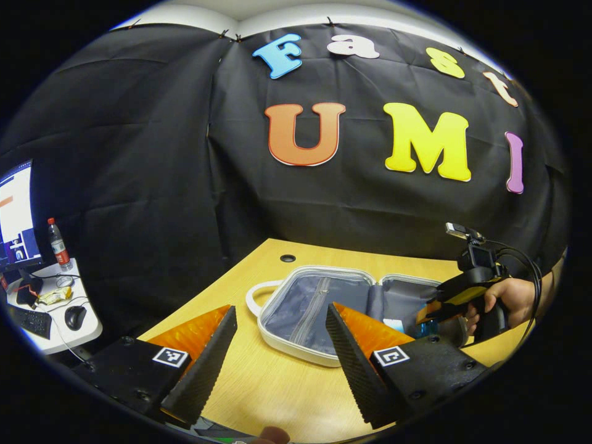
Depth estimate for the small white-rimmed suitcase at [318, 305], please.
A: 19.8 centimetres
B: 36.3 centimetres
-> B: 36.3 centimetres
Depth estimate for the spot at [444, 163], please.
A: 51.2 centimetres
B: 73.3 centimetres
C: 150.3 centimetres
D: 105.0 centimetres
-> A: 51.2 centimetres
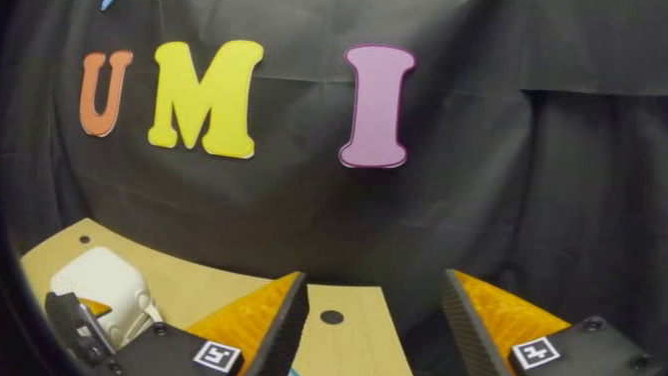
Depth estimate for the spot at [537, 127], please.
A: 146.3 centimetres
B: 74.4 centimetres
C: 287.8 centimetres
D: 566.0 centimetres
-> B: 74.4 centimetres
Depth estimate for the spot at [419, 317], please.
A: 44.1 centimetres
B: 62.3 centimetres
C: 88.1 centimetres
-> C: 88.1 centimetres
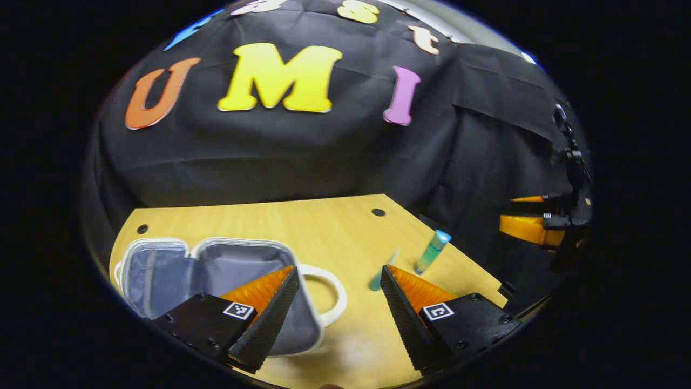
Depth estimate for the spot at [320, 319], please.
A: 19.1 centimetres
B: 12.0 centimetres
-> A: 19.1 centimetres
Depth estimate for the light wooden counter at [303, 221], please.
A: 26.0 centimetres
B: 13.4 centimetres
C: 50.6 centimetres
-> C: 50.6 centimetres
